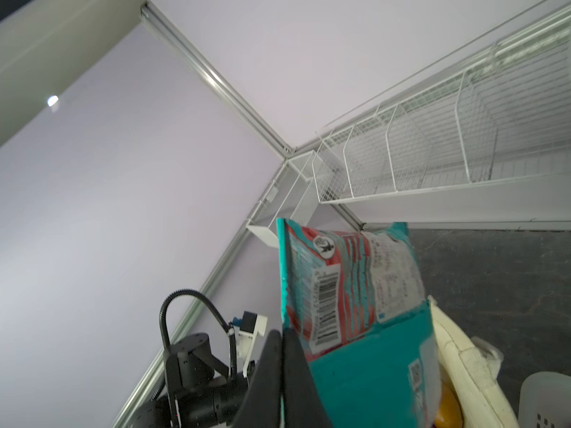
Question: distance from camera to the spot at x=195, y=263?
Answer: 68.1 centimetres

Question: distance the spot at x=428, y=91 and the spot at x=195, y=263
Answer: 65.5 centimetres

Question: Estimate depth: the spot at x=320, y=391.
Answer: 10.6 centimetres

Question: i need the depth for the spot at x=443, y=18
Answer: 32.7 centimetres

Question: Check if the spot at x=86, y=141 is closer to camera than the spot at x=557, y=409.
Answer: No

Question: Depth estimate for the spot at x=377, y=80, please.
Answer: 45.3 centimetres

